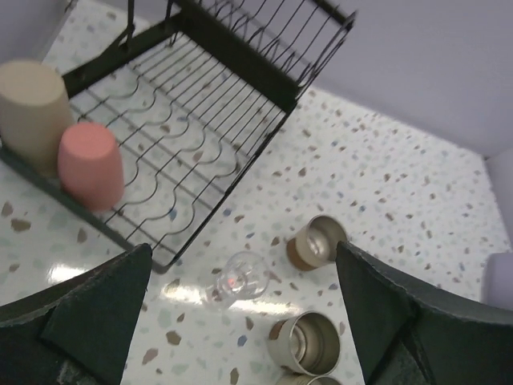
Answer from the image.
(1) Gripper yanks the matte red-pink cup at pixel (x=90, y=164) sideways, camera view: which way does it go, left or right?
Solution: Right
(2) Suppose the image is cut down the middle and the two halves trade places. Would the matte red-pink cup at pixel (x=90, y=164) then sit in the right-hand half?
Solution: Yes
